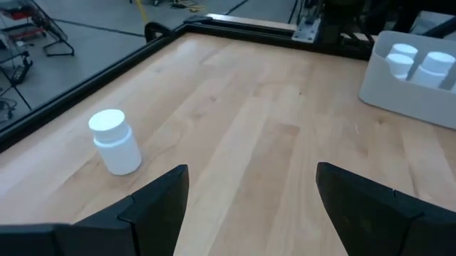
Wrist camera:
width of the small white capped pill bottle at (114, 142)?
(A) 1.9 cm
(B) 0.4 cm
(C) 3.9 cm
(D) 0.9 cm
(C) 3.9 cm

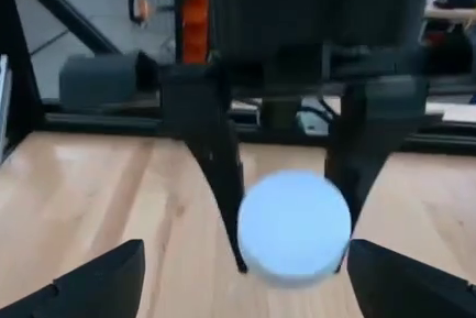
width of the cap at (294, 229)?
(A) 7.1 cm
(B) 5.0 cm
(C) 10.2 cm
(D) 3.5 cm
(D) 3.5 cm

